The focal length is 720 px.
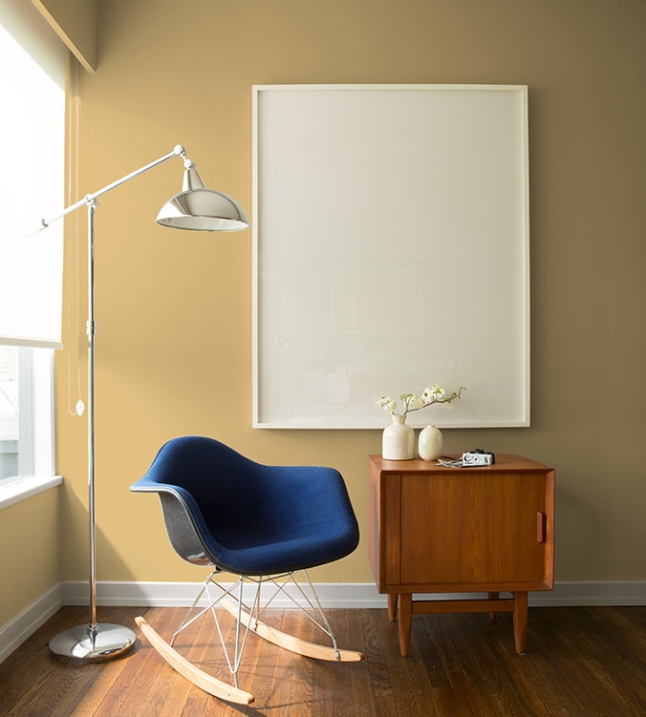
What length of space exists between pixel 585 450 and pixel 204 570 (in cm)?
188

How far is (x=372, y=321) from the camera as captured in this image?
3.34m

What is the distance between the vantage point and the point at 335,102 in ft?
11.0

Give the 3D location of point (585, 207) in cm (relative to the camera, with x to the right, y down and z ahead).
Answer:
(124, -71, 339)

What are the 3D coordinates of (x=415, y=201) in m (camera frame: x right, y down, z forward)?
(0.43, -0.73, 3.35)

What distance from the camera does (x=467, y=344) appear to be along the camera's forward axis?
3346 millimetres

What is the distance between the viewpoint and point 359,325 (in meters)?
3.34

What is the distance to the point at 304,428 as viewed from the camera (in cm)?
333

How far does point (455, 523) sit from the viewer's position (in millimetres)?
2818

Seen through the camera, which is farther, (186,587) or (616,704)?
(186,587)

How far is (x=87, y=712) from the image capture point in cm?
233

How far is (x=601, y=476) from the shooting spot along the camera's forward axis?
3.39 m

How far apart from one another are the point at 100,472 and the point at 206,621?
85cm

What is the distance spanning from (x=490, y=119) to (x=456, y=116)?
0.16 metres

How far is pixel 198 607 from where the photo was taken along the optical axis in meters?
3.31

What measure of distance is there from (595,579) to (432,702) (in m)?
1.33

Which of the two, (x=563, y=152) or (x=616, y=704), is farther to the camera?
(x=563, y=152)

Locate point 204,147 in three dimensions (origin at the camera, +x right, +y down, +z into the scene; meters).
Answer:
(-0.56, -0.99, 3.37)

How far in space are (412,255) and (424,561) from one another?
4.55ft

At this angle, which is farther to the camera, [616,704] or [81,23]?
[81,23]

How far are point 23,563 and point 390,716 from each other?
1.63m
